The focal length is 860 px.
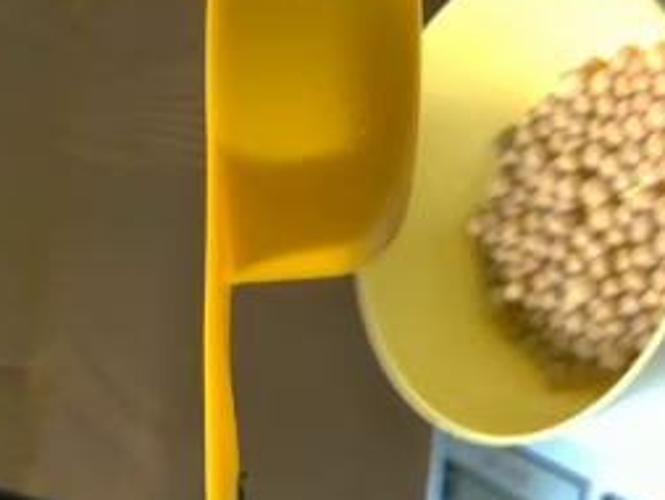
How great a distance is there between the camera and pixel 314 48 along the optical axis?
0.376 ft

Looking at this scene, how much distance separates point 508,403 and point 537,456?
57mm

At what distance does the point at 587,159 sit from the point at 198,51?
16.81 inches

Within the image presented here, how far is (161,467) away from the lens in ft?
1.989

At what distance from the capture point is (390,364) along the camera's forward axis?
24.8cm

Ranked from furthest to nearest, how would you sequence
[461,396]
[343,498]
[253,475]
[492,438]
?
[253,475] → [343,498] → [461,396] → [492,438]

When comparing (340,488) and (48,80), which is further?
(48,80)

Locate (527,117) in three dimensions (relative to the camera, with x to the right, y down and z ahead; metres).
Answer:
(0.055, -0.038, 0.262)

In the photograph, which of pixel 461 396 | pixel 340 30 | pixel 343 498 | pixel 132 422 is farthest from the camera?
pixel 132 422

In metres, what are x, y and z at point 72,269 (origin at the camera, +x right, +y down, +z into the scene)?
(-0.271, 0.020, 0.861)

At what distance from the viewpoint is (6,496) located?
30.4 centimetres

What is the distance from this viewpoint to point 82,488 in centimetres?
76.6

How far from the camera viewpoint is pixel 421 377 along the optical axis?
245 millimetres

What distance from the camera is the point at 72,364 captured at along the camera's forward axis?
2.719 feet

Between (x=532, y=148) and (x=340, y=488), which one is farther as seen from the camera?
(x=340, y=488)

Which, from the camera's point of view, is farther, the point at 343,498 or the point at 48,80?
the point at 48,80

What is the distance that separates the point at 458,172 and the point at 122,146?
540 millimetres

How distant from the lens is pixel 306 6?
0.115 m

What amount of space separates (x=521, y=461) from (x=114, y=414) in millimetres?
496

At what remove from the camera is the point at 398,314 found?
26.0 centimetres

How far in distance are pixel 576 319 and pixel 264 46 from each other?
0.519 feet

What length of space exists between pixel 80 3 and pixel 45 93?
10.3cm

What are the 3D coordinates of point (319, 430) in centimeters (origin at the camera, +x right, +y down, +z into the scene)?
(-0.8, 9.2, 43.4)
